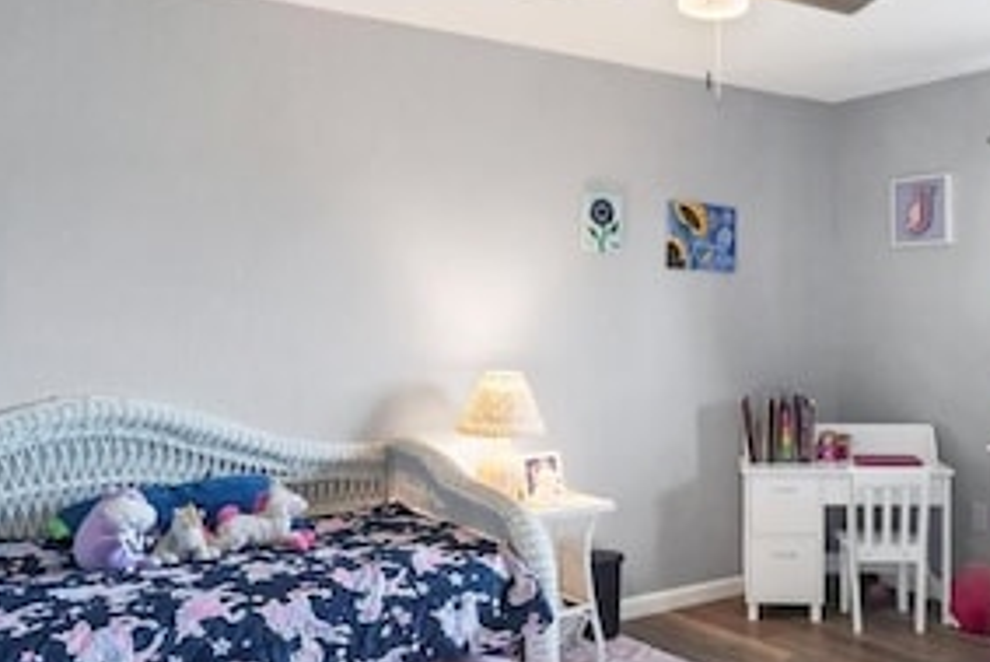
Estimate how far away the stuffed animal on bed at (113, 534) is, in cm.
297.7
